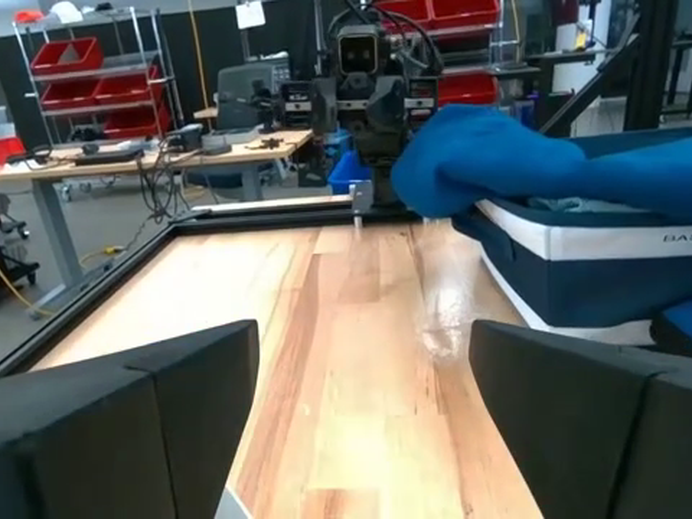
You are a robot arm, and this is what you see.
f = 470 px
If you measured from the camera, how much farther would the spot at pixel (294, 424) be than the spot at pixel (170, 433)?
Around 29.0 centimeters deeper.
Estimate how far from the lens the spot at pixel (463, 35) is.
347.9 centimeters or so.
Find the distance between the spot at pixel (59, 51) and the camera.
372.5 centimeters from the camera.
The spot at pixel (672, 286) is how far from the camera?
The camera is 33.5 centimeters from the spot at pixel (672, 286).
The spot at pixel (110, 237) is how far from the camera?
Roughly 296.7 centimeters from the viewpoint.
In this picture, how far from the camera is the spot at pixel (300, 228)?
The depth is 74.6 centimeters.
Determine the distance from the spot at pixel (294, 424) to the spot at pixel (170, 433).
It comes to 30.8 centimeters.
